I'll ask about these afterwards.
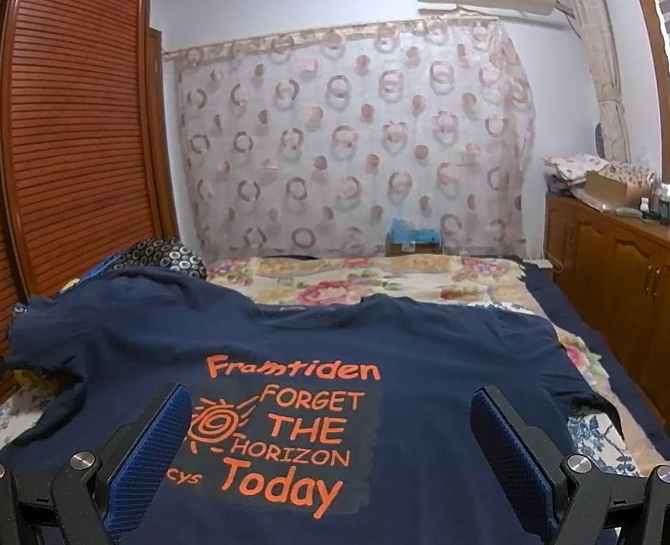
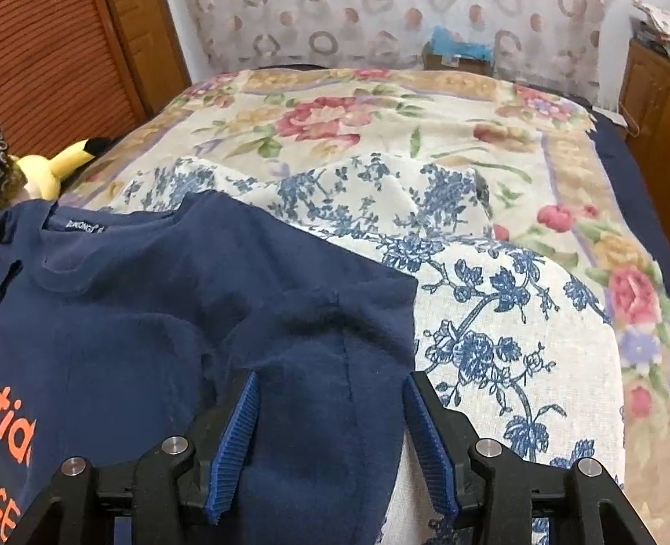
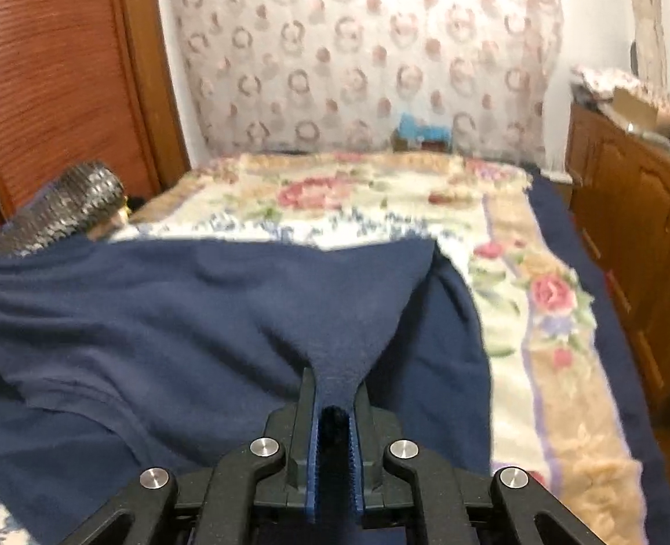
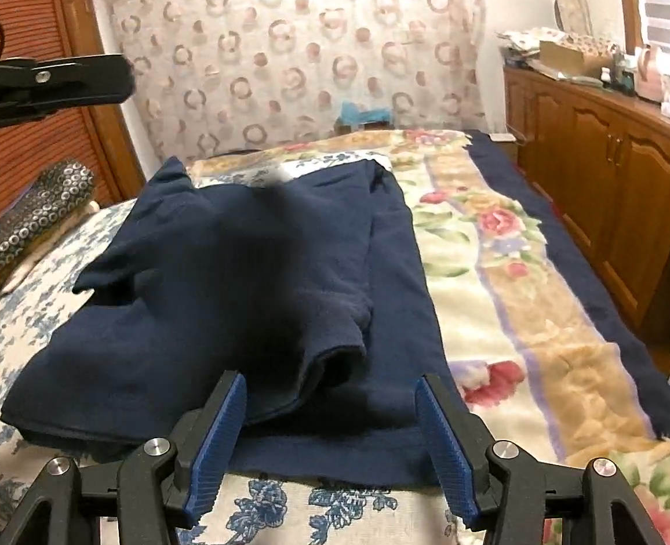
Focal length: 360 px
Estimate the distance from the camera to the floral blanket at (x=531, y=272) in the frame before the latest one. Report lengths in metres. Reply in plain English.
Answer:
The camera is 0.74 meters from the floral blanket at (x=531, y=272) in the frame before the latest one.
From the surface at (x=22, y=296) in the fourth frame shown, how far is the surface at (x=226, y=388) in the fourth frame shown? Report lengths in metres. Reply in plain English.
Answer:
Close to 0.46 meters.
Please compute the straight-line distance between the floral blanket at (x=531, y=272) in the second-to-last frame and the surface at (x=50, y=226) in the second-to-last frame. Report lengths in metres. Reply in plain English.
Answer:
Close to 0.93 meters.
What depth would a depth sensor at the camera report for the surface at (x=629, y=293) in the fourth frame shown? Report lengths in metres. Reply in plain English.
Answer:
I'd estimate 0.96 meters.
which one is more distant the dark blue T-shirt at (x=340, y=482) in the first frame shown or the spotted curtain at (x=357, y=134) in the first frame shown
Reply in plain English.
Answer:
It would be the spotted curtain.
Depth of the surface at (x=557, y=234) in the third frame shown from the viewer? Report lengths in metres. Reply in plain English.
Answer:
Somewhere near 0.87 meters.
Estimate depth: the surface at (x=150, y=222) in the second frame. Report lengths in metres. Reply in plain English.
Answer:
0.19 meters, roughly.
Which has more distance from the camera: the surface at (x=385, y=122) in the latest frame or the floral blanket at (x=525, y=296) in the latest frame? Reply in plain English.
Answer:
Looks like the surface at (x=385, y=122) in the latest frame.
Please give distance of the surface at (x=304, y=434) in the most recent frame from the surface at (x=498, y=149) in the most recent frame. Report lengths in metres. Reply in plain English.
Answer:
Best guess: 1.33 meters.
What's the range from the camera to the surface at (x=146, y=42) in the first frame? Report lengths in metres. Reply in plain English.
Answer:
The depth is 1.14 meters.
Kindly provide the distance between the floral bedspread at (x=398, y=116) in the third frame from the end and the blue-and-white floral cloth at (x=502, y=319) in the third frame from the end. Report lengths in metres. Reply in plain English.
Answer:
That's roughly 0.82 meters.
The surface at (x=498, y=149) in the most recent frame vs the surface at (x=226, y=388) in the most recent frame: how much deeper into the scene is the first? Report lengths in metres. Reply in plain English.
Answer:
I'd say 1.09 meters.
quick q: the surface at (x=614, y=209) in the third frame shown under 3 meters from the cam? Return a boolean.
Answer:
True
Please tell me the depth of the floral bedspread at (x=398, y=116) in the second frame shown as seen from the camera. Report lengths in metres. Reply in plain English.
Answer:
Its depth is about 0.84 meters.
